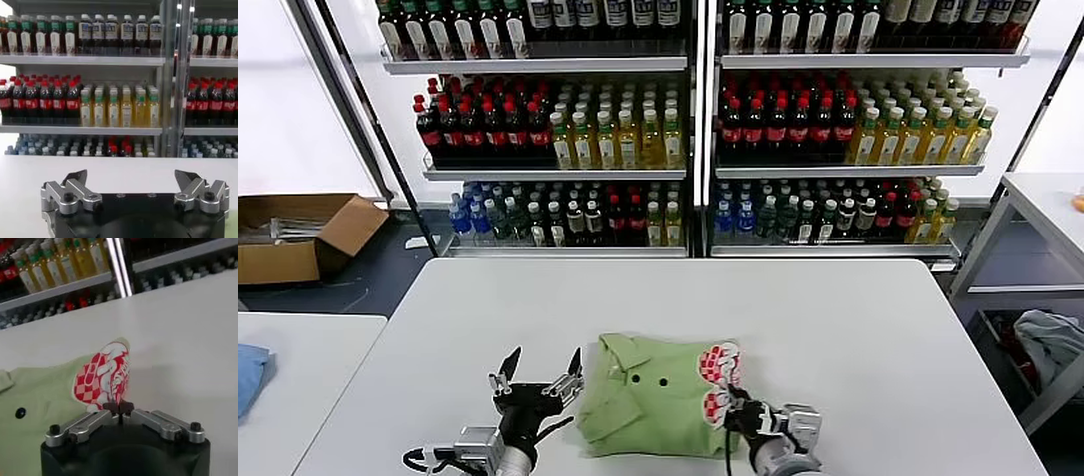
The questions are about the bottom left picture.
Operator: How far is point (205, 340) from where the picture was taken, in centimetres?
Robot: 32.4 cm
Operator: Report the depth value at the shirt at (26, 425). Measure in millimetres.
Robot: 277 mm
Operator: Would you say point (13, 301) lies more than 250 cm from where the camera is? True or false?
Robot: false
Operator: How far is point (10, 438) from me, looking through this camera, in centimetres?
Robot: 26.7 cm
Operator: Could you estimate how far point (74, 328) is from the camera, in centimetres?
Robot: 46.6 cm
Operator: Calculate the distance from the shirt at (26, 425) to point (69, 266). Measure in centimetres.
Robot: 88.2 cm
